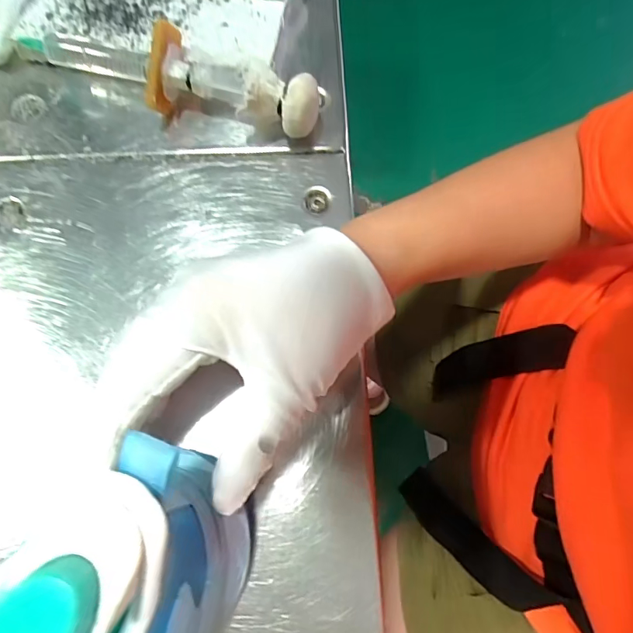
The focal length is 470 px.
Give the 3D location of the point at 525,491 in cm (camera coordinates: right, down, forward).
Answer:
(14.0, 11.7, 31.5)

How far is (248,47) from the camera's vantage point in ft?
0.942

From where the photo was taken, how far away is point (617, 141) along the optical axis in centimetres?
25.7

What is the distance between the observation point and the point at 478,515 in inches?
14.16

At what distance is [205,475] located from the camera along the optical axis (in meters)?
0.202

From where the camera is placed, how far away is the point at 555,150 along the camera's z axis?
0.284 m

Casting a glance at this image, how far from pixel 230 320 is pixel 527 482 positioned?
0.246 metres

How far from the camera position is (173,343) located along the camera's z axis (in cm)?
18.1

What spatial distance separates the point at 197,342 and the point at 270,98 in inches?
6.14

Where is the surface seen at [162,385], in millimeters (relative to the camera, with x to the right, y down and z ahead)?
(-60, 27, 183)

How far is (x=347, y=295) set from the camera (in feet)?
0.632

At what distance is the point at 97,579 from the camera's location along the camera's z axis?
12.5 centimetres

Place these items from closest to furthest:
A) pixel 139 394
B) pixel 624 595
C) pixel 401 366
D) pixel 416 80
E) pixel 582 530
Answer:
1. pixel 139 394
2. pixel 624 595
3. pixel 582 530
4. pixel 416 80
5. pixel 401 366

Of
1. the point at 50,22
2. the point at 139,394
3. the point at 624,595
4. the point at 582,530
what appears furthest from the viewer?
the point at 50,22

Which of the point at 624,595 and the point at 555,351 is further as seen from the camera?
the point at 555,351

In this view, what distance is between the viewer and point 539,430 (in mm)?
312

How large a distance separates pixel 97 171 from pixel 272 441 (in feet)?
0.673

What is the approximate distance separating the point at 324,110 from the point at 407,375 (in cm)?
27.5

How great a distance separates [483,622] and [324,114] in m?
0.404

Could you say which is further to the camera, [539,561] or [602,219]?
[539,561]

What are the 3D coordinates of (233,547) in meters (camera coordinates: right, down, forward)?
(-0.036, 0.100, 0.204)

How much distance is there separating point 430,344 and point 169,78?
30.8 centimetres

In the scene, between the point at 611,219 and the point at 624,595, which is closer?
the point at 624,595
